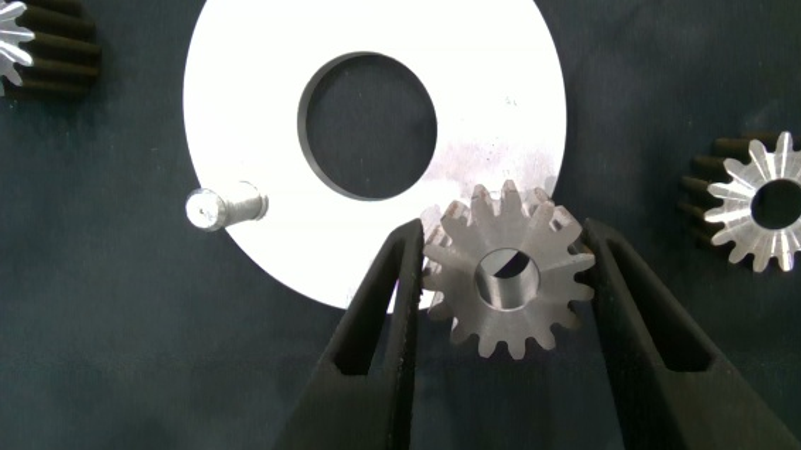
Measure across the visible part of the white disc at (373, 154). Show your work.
True size ~ 13.6 cm
Edges: (191, 154), (562, 154)
Apparent size = 562 - 191 = 371 px
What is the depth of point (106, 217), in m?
0.191
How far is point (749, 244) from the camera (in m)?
0.140
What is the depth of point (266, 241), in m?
0.177
